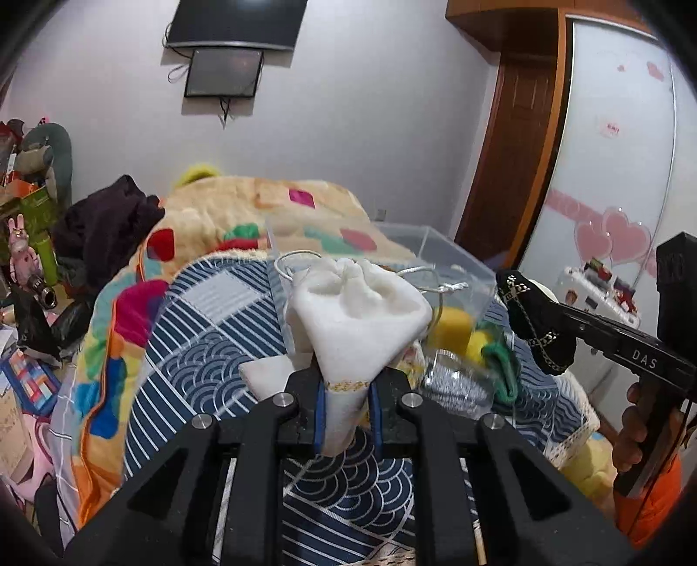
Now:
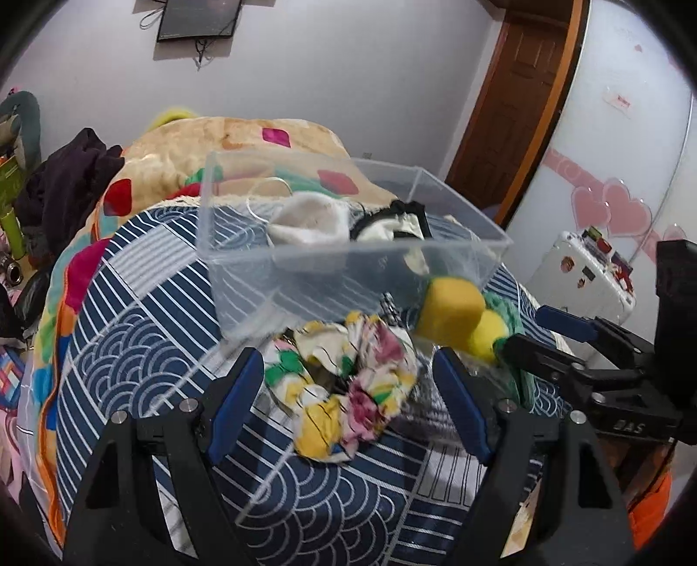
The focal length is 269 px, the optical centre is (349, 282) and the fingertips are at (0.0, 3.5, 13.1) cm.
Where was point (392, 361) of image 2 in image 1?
[408, 356]
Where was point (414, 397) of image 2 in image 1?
[424, 382]
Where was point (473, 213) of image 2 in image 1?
[471, 262]
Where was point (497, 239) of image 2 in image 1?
[490, 278]
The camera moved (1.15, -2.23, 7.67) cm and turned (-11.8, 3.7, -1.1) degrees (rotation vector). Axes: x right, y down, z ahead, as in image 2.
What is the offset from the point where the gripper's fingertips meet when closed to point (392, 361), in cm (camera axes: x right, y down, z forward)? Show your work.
Same point in image 1: (408, 356)
Lens distortion: small
With the camera's turn undone = (408, 356) rotated by (11.8, -3.7, 1.1) degrees = (387, 299)
Parallax in y = 299 - 361 = -62 px
Pixels from centre = 299 - 282 = 17 px
Depth = (focal length * move down - pixels from centre * move ahead) / parallax = (269 * (-2.23) - 17 * 7.67) / (-62) = (-599.87 - 130.39) / (-62) = -730.26 / (-62) = 11.8 cm
Right of the camera ~ 2.0 cm
Down from the camera ~ 3.6 cm
From the fingertips = (right, down, depth) - fingertips = (2.0, 3.6, 11.8) - (0.0, 3.5, 13.1) = (2.0, 0.1, -1.3) cm
Would the fingertips close on that exact spot? yes
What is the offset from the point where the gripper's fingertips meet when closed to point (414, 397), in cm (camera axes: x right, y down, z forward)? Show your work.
Same point in image 1: (424, 382)
Lens distortion: small
With the camera's turn undone = (424, 382) rotated by (11.8, -3.7, 1.1) degrees = (401, 323)
Parallax in y = 323 - 397 = -74 px
Pixels from centre = 323 - 282 = 41 px
Depth = (focal length * move down - pixels from centre * move ahead) / parallax = (269 * (-2.23) - 41 * 7.67) / (-74) = (-599.87 - 314.47) / (-74) = -914.34 / (-74) = 12.4 cm
Right of the camera ~ 3.3 cm
Down from the camera ~ 5.8 cm
From the fingertips = (right, down, depth) - fingertips = (3.3, 5.8, 12.4) - (0.0, 3.5, 13.1) = (3.3, 2.3, -0.7) cm
Would the fingertips close on that exact spot? no
